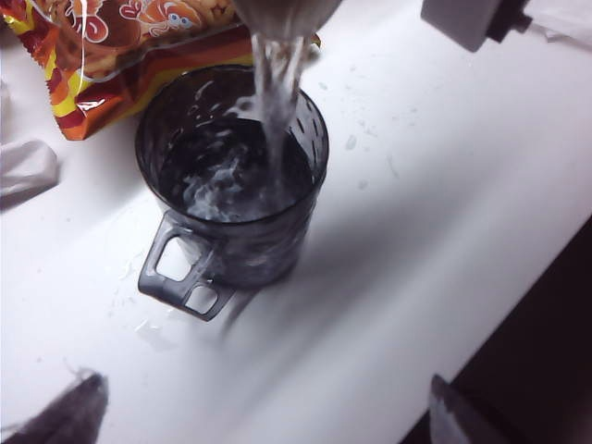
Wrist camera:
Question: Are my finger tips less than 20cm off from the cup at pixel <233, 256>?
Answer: yep

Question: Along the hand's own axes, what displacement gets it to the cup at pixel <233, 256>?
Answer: 2.2cm left, 2.2cm down, 8.7cm forward

